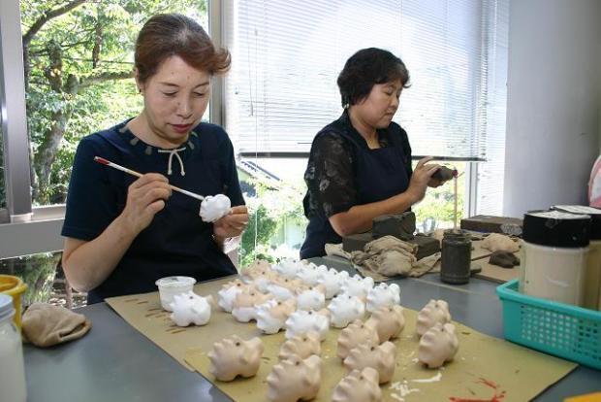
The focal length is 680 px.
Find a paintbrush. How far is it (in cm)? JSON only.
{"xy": [140, 175], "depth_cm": 136.7}
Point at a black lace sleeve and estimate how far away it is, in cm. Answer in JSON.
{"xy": [330, 176], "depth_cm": 187.4}
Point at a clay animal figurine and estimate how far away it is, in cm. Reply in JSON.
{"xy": [235, 357], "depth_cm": 94.8}
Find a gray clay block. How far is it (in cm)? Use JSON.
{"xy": [395, 225], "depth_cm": 158.7}
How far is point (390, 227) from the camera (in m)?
1.590
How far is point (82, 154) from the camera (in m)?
1.417
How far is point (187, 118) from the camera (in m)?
1.426
